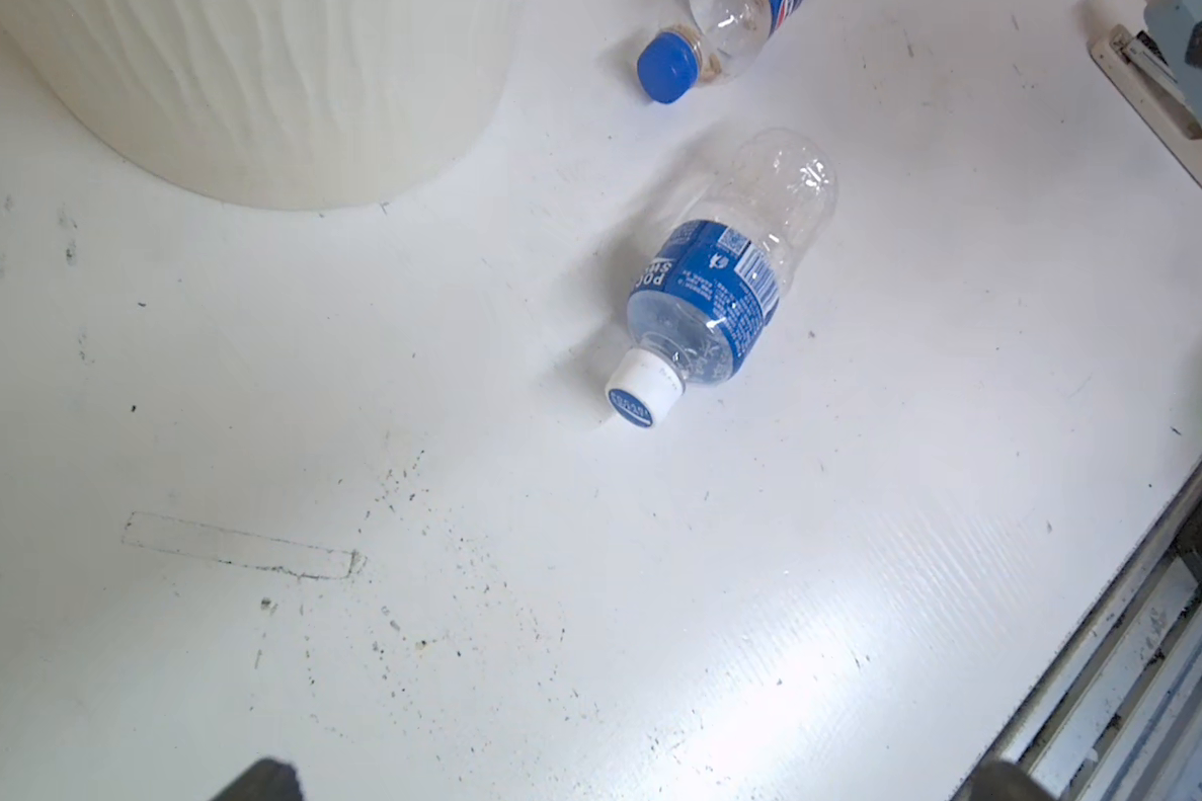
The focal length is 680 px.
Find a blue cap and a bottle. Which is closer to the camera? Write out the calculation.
Blue cap: pixel (669, 63), depth ~ 36.3 cm
Bottle: pixel (710, 291), depth ~ 30.1 cm
Compare the depths: 30.1 < 36.3
Closer: bottle
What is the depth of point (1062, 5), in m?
0.55
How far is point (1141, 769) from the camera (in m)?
0.38
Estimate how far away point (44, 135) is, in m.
0.29
